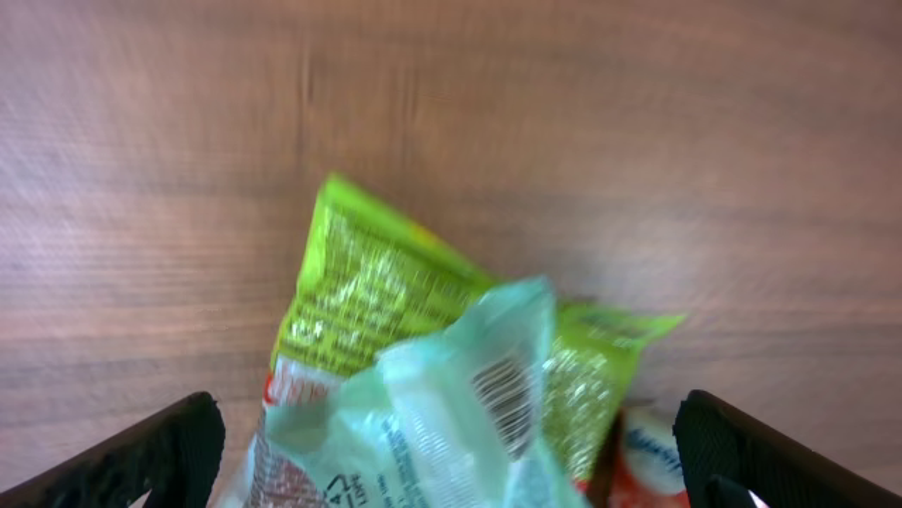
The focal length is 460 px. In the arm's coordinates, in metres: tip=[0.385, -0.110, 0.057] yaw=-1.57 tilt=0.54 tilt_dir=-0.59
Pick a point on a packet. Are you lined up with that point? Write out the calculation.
Packet: pixel (420, 438)
Where the gripper would land: (416, 382)
Error right in the picture ≈ 0.001 m
Error up in the picture ≈ -0.015 m
Picture right, in the arm's axes = (cos(yaw), sin(yaw)) = (cos(-1.57), sin(-1.57)) = (0.001, -1.000)
Picture up, in the arm's axes = (-sin(yaw), cos(yaw)) = (1.000, 0.001)
Move = error right × picture right + error up × picture up = 0.001 × (0.001, -1.000) + (-0.015) × (1.000, 0.001) = (-0.015, -0.001) m
New position = tip + move = (0.385, -0.110) + (-0.015, -0.001) = (0.370, -0.111) m
Length of the move = √((-0.015)² + (-0.001)²) = 0.015 m
Lined up (within 0.02 m)? 0.015 < 0.02, so yes
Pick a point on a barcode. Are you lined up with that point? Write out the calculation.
Barcode: pixel (502, 383)
Where the gripper would land: (416, 382)
Error right in the picture ≈ 0.023 m
Error up in the picture ≈ -0.001 m
Picture right, in the arm's axes = (cos(yaw), sin(yaw)) = (cos(-1.57), sin(-1.57)) = (0.001, -1.000)
Picture up, in the arm's axes = (-sin(yaw), cos(yaw)) = (1.000, 0.001)
Move = error right × picture right + error up × picture up = 0.023 × (0.001, -1.000) + (-0.001) × (1.000, 0.001) = (-0.001, -0.023) m
New position = tip + move = (0.385, -0.110) + (-0.001, -0.023) = (0.384, -0.133) m
Length of the move = √((-0.001)² + (-0.023)²) = 0.023 m
Lined up (within 0.02 m)? 0.023 ≥ 0.02, so no
